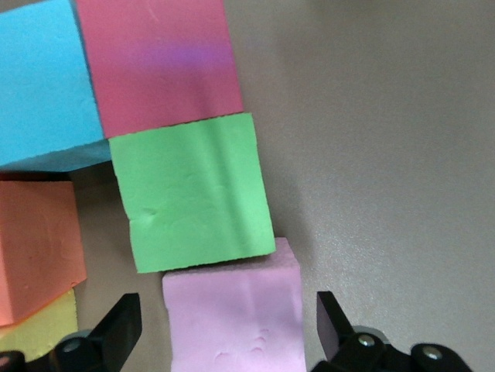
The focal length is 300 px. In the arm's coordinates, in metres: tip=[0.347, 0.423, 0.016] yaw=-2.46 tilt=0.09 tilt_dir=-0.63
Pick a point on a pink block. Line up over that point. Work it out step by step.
Pink block: at (232, 318)
Spot straight below the gripper: (229, 296)
Error right in the image ≈ 0.005 m
Error up in the image ≈ 0.006 m (as if seen from straight overhead; perspective puts the point's pixel below the landing spot)
Image right, in the arm's axes = (cos(yaw), sin(yaw)) = (cos(-2.46), sin(-2.46)) = (-0.777, -0.630)
Image up, in the arm's axes = (-sin(yaw), cos(yaw)) = (0.630, -0.777)
Move = error right * image right + error up * image up = 0.005 * (-0.777, -0.630) + 0.006 * (0.630, -0.777) = (0.000, -0.008) m
New position = tip + move = (0.347, 0.423) + (0.000, -0.008) = (0.347, 0.415) m
Length of the move = sqrt(0.000^2 + (-0.008)^2) = 0.008 m
Lined up to begin with (within 0.02 m)? 0.008 < 0.02, so yes
